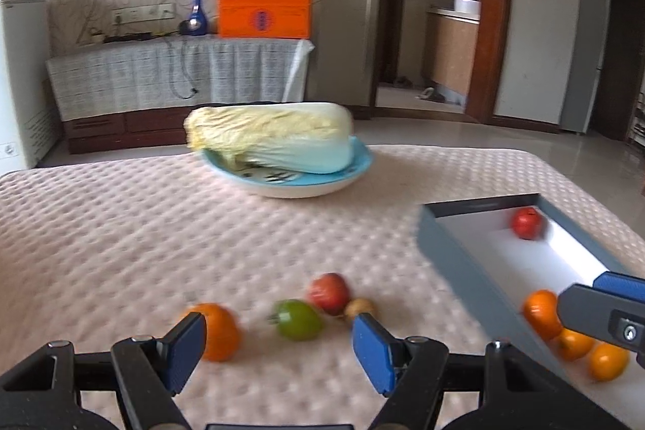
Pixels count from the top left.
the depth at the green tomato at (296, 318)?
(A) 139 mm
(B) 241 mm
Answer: (B)
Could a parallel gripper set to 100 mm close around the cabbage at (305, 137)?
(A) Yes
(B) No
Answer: (A)
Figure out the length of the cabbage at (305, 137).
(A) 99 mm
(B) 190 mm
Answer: (B)
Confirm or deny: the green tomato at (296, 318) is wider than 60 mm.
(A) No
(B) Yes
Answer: (A)
